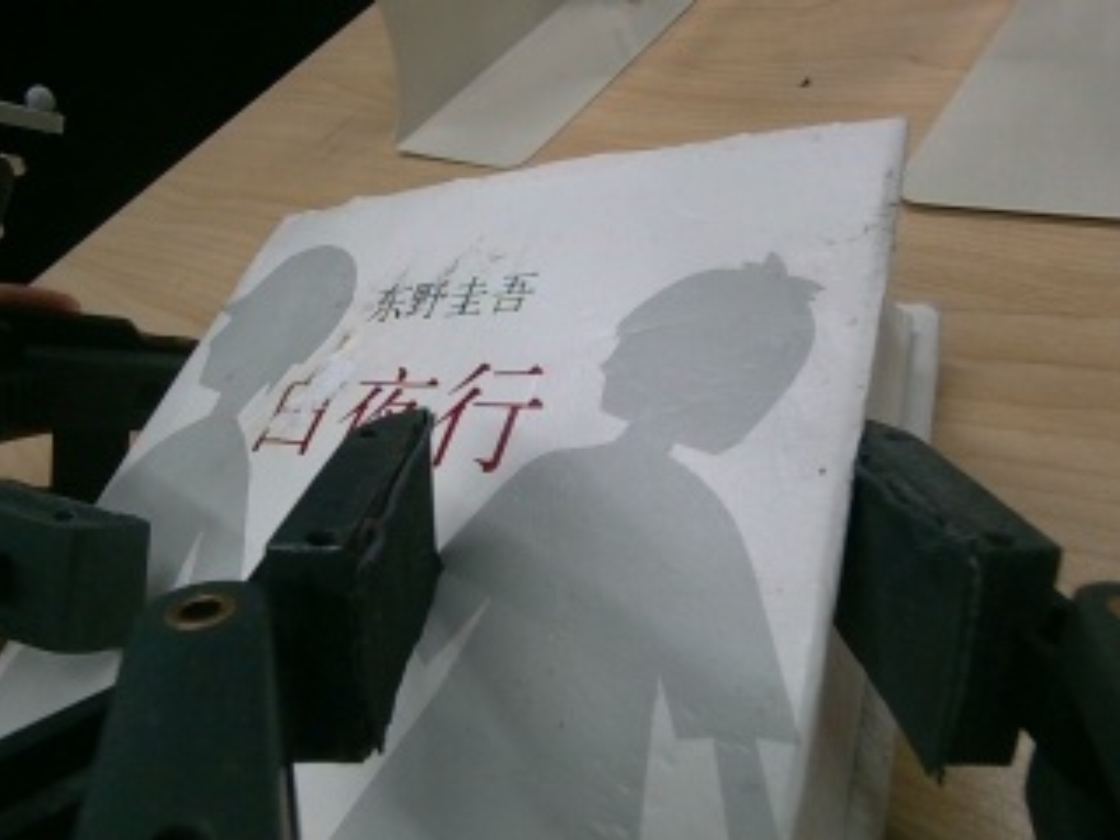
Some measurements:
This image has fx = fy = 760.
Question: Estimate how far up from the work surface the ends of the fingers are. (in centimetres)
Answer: 4.6cm

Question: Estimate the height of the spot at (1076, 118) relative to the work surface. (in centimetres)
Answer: 0.0cm

